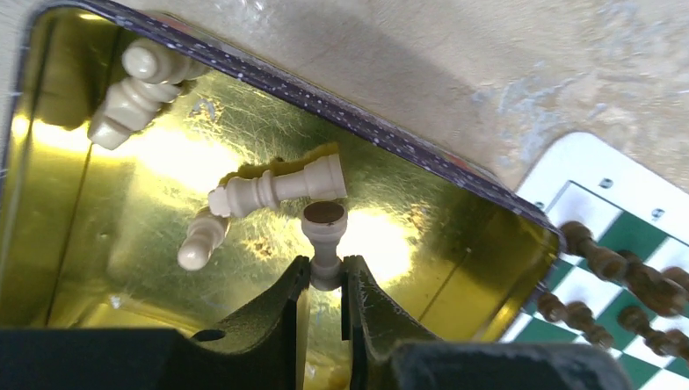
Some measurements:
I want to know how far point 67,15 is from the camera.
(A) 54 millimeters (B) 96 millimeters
B
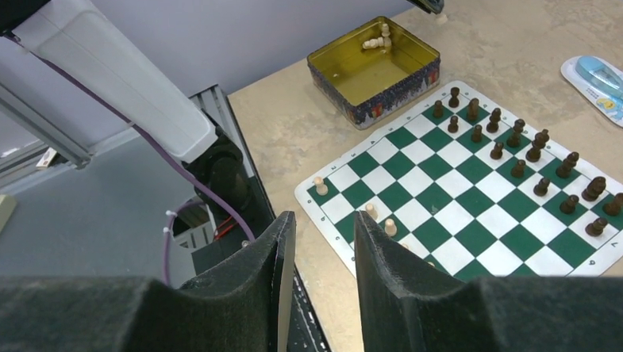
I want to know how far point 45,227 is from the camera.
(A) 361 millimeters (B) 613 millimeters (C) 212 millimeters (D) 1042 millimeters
B
